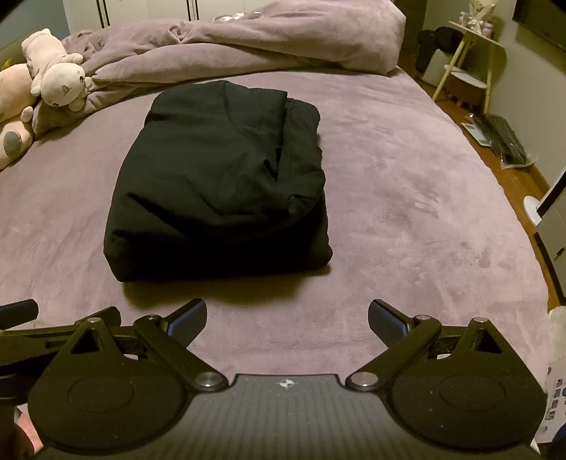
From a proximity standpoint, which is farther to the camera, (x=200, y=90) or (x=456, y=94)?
(x=456, y=94)

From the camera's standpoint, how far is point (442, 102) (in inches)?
63.32

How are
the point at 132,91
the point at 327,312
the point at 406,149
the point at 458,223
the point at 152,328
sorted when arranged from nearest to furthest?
the point at 152,328 < the point at 327,312 < the point at 458,223 < the point at 406,149 < the point at 132,91

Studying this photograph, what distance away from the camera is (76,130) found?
1.891 feet

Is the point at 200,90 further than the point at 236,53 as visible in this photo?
No

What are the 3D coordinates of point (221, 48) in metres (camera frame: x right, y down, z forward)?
(-0.181, -0.537, 0.587)

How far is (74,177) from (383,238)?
1.990ft

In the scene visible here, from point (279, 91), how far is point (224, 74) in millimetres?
424

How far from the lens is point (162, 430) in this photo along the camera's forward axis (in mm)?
34

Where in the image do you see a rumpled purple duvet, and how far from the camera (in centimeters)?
[248, 46], 59.3 centimeters

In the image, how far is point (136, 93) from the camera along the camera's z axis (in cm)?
64.4

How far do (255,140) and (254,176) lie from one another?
81 millimetres

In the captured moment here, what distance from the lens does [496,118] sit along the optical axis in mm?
1307

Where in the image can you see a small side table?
(473, 36)

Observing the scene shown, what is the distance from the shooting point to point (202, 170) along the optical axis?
0.221m

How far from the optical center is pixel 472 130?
4.521 ft

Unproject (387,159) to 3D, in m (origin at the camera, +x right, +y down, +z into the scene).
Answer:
(0.169, -0.130, 0.402)

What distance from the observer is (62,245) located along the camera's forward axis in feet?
1.029

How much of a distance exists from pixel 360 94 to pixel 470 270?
0.468 metres
